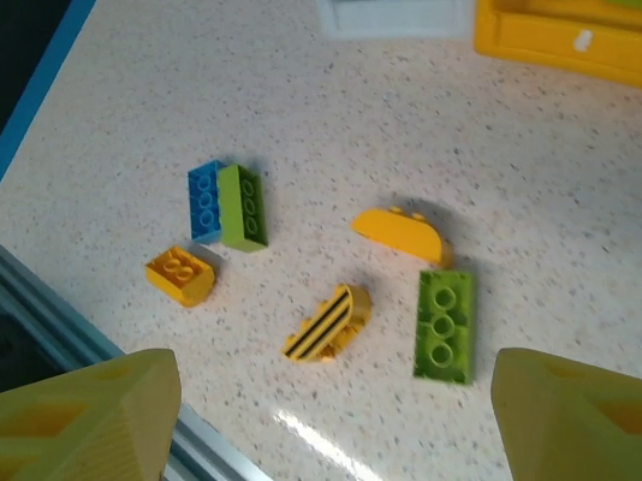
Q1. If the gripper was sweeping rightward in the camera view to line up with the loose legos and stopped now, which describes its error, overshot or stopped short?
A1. Stopped short

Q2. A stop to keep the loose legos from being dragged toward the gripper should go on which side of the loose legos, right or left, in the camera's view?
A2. Left

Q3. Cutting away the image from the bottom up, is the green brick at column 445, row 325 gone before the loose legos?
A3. Yes

